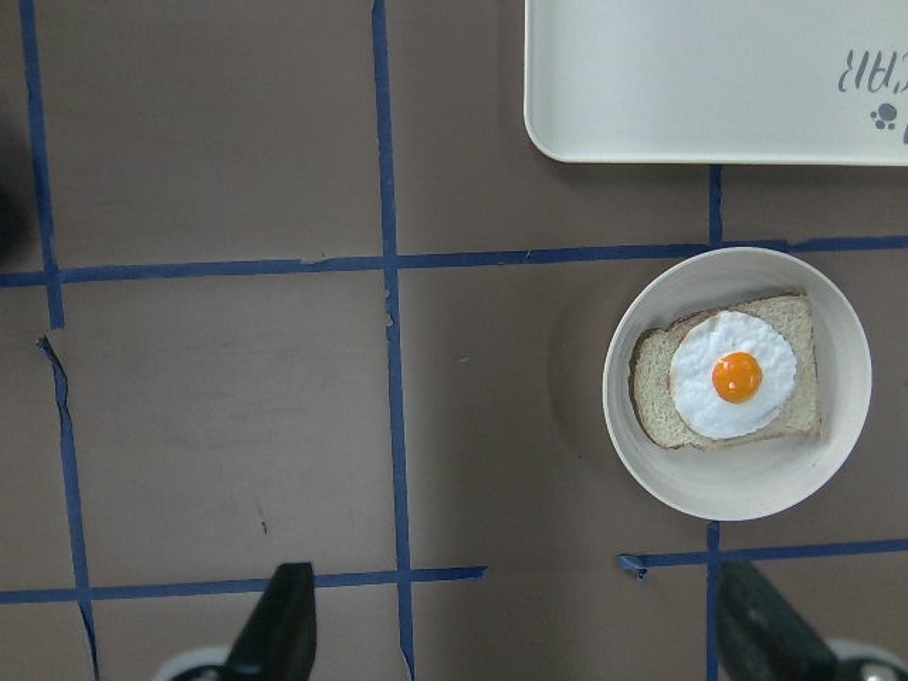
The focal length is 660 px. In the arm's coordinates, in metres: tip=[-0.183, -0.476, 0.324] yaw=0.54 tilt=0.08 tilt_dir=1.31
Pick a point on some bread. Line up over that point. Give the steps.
Bread: at (786, 312)
Going straight down, the gripper lands at: (454, 394)
Gap right in the picture ≈ 0.241 m
Gap up in the picture ≈ 0.056 m
Picture right, in the arm's axes = (cos(yaw), sin(yaw)) = (cos(0.54), sin(0.54)) = (0.858, 0.514)
Picture up, in the arm's axes = (-sin(yaw), cos(yaw)) = (-0.514, 0.858)
Move = gap right × picture right + gap up × picture up = 0.241 × (0.858, 0.514) + 0.056 × (-0.514, 0.858) = (0.178, 0.172) m
Goal = tip + move = (-0.183, -0.476) + (0.178, 0.172) = (-0.005, -0.304) m
Distance to move = √(0.178² + 0.172²) = 0.248 m
Already lined up (within 0.02 m)? 0.248 ≥ 0.02, so no
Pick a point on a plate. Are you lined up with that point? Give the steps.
Plate: at (758, 478)
Going straight down, the gripper lands at: (454, 394)
Gap right in the picture ≈ 0.229 m
Gap up in the picture ≈ -0.070 m
Picture right, in the arm's axes = (cos(yaw), sin(yaw)) = (cos(0.54), sin(0.54)) = (0.858, 0.514)
Picture up, in the arm's axes = (-sin(yaw), cos(yaw)) = (-0.514, 0.858)
Move = gap right × picture right + gap up × picture up = 0.229 × (0.858, 0.514) + (-0.070) × (-0.514, 0.858) = (0.232, 0.058) m
Goal = tip + move = (-0.183, -0.476) + (0.232, 0.058) = (0.049, -0.418) m
Distance to move = √(0.232² + 0.058²) = 0.239 m
Lined up (within 0.02 m)? 0.239 ≥ 0.02, so no
